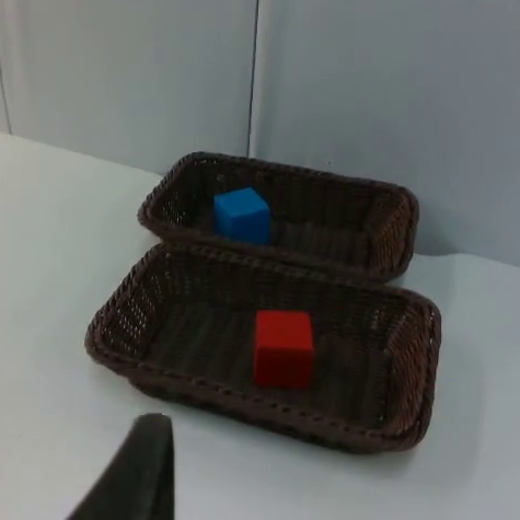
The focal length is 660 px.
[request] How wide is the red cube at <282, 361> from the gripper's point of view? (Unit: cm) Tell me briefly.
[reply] It measures about 4.9 cm.
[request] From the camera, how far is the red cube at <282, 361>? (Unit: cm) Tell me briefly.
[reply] Looks like 58.1 cm.
